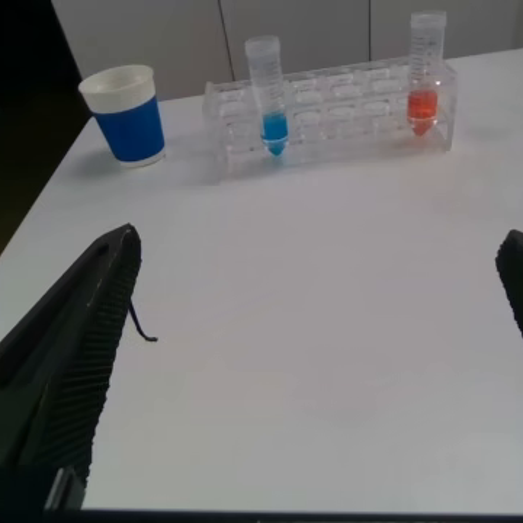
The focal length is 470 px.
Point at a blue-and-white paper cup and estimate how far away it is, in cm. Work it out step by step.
Position in the image: (116, 92)
Opposite edges: (114, 68), (129, 166)
Size in pixels = √((129 - 114)² + (166 - 68)²) = 99 px
Real size ≈ 10.5 cm
Depth = focal length · real size / size in pixels = 470 · 10.5 / 99 = 49.8 cm
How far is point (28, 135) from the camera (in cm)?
262.8
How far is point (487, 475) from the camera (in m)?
0.23
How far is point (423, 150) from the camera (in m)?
0.47
